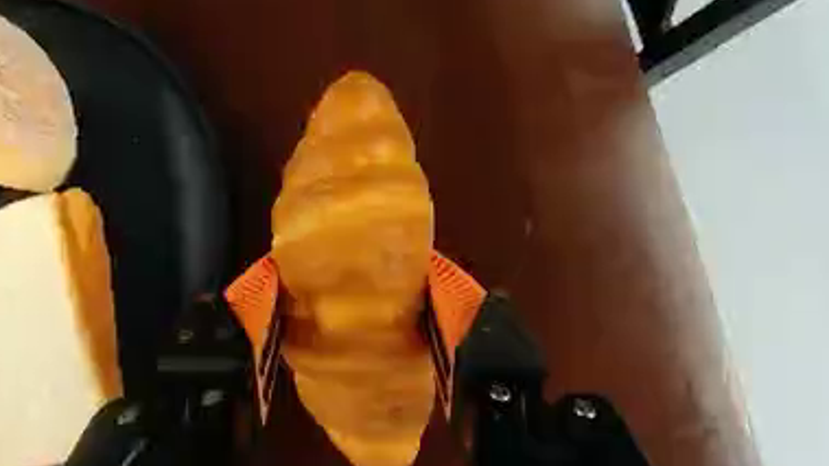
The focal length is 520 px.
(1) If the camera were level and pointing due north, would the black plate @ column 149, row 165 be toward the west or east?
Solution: West.
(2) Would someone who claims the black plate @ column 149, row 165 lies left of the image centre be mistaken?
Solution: No.
